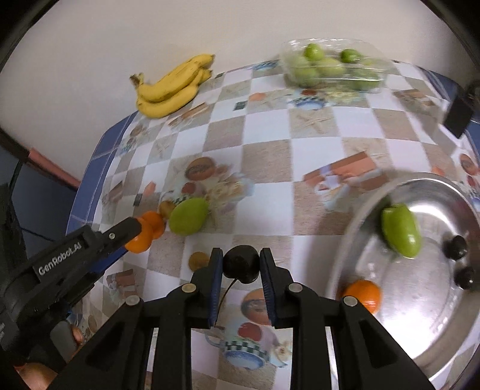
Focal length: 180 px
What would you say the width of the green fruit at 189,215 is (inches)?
1.5 inches.
